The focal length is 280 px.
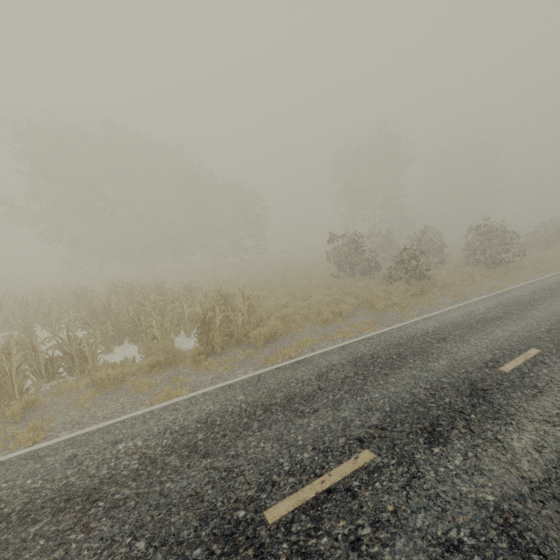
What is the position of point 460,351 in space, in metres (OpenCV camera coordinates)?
(4.68, 1.85, 7.25)

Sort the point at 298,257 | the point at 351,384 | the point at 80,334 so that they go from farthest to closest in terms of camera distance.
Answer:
the point at 298,257 → the point at 80,334 → the point at 351,384

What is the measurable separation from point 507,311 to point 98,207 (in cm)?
3168

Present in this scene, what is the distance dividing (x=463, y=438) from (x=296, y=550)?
3.00m

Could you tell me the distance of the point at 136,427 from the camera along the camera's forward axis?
17.5ft

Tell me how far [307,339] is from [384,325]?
3.04 metres

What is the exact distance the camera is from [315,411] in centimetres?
526

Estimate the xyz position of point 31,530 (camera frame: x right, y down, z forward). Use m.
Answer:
(-3.04, 3.06, 3.41)

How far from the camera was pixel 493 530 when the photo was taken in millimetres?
3008

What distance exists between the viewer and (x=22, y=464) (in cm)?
464

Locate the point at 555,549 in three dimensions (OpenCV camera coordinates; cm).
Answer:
(277, 270, 281)

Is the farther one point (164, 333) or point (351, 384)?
point (164, 333)

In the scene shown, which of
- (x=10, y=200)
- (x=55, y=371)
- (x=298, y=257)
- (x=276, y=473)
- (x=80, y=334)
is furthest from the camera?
(x=298, y=257)

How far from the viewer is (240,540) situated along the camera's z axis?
309 centimetres

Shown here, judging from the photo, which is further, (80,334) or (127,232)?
(127,232)

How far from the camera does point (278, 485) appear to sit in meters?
3.75

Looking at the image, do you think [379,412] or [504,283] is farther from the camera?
[504,283]

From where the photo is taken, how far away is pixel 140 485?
3.94m

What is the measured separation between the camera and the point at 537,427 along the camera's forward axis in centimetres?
442

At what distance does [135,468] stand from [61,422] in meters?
3.06

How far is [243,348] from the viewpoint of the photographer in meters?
9.30
